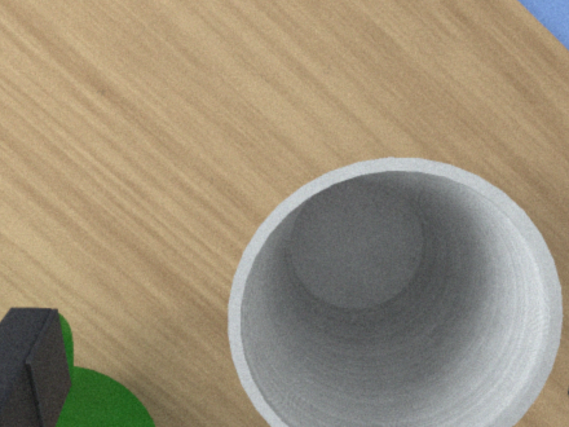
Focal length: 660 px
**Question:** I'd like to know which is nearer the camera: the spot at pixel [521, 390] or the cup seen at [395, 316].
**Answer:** the spot at pixel [521, 390]

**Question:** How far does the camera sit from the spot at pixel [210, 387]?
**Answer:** 10.3 inches

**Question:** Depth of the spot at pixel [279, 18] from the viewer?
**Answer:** 9.4 inches

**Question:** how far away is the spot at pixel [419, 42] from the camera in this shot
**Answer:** 9.4 inches

